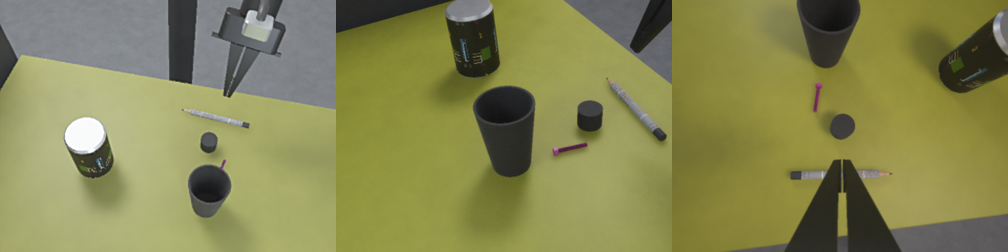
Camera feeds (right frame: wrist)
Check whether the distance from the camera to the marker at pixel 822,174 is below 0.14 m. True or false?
false
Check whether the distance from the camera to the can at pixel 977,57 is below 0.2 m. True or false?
false
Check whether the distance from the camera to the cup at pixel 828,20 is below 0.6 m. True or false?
true
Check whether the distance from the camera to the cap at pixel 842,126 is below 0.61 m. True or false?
true
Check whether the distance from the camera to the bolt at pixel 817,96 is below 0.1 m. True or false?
false
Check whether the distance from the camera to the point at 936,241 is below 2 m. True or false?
true
